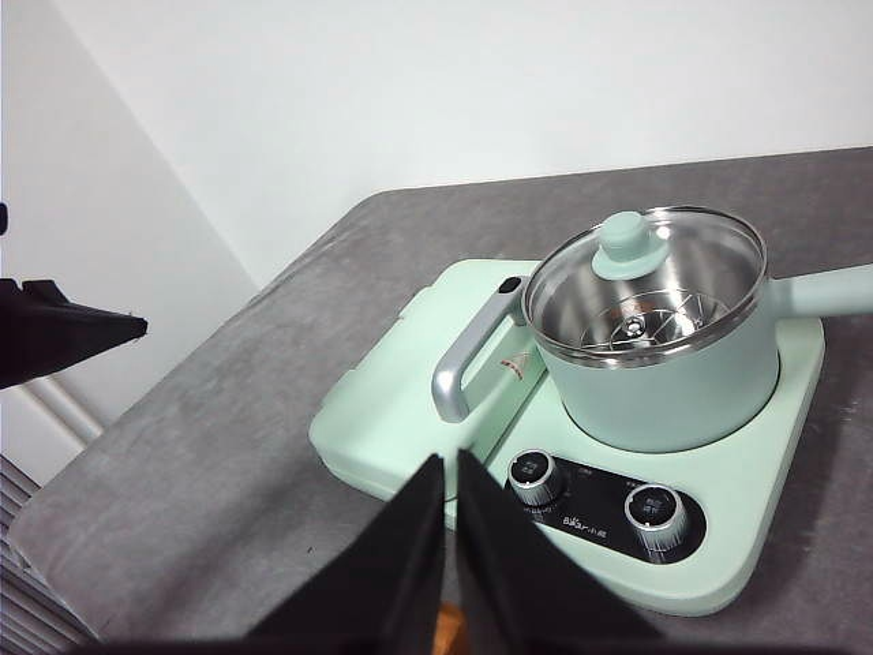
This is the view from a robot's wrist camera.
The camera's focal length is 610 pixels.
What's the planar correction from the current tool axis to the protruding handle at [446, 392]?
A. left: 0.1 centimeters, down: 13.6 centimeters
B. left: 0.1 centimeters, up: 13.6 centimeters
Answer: A
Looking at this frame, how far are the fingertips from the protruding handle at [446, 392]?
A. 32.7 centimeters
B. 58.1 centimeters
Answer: A
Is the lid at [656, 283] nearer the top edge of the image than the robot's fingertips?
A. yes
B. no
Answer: A
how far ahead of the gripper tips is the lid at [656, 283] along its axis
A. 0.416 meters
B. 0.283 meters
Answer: B
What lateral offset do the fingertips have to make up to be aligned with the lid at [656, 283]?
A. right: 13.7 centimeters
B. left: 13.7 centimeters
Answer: A
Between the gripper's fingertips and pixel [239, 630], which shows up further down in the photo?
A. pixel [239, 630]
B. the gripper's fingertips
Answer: A
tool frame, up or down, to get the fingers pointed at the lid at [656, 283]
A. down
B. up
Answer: A
